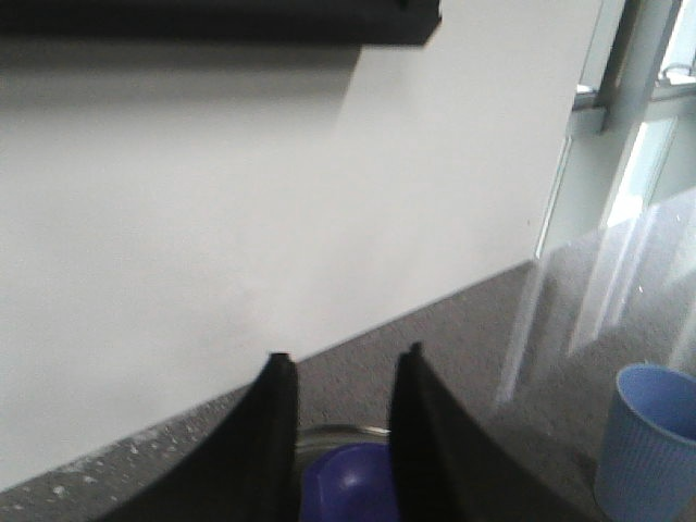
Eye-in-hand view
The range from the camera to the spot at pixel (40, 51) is 28.9 cm.
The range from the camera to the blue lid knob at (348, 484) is 19.7 cm.
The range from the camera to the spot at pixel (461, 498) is 6.4 cm.
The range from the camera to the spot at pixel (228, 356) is 46.8 cm.
